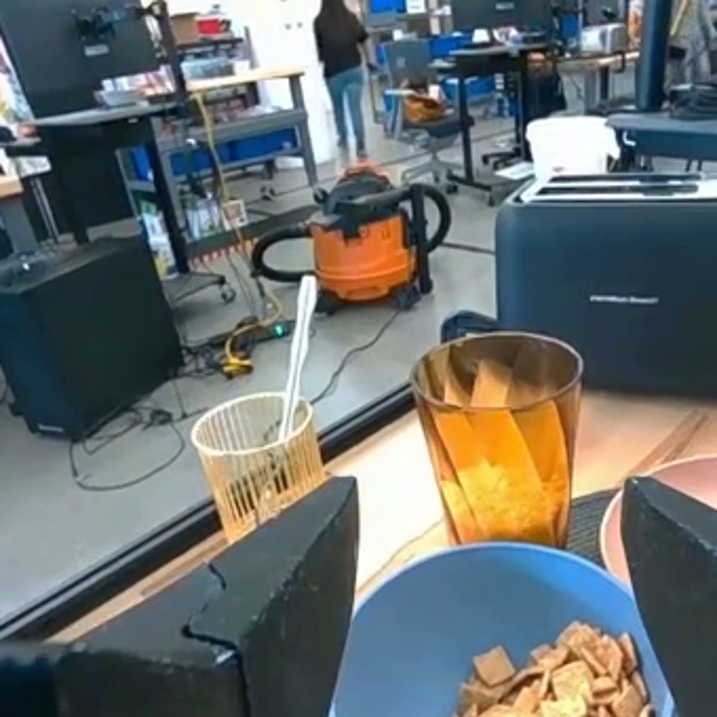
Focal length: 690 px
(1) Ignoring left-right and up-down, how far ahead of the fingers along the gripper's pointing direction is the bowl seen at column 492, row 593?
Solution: 8.3 in
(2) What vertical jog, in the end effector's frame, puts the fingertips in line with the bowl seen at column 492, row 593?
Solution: 6.9 in down
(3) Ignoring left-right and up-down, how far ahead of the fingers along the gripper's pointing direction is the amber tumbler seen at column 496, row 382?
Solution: 11.1 in
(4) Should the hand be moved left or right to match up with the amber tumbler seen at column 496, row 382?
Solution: right
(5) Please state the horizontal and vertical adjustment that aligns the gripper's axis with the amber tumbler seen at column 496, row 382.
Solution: 1.1 in right / 3.1 in down
